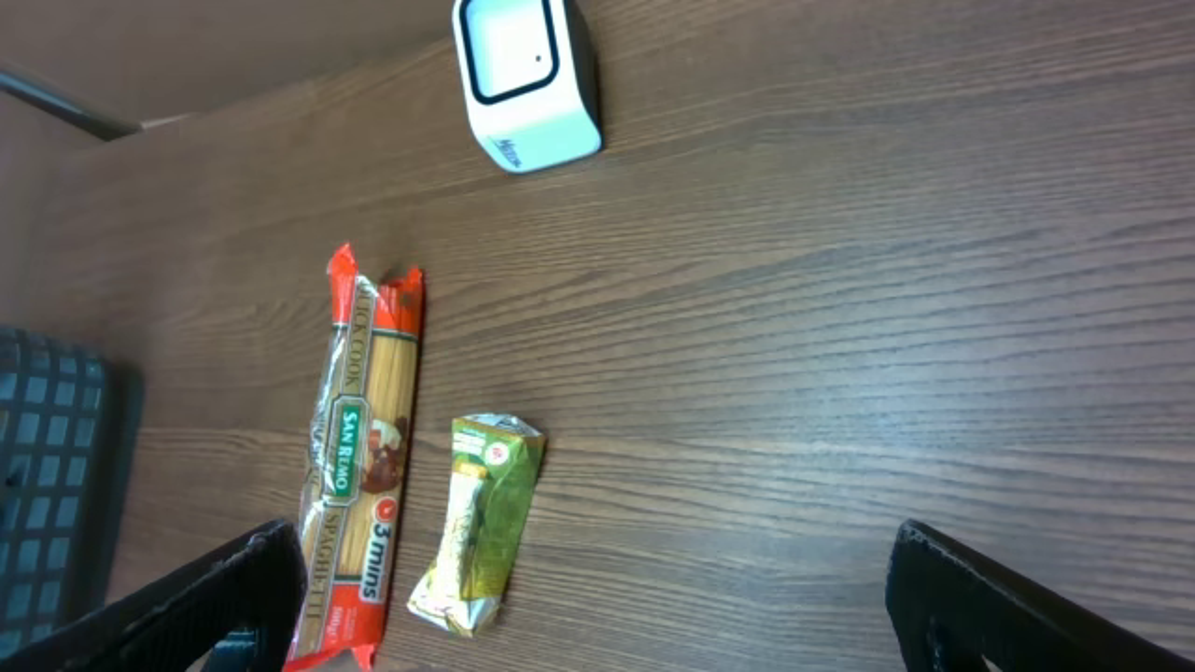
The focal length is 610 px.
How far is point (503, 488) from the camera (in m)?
0.389
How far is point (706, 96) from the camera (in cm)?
44.0
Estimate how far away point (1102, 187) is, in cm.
32.5
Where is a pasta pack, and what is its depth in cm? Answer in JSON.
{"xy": [366, 383], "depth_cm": 45.1}
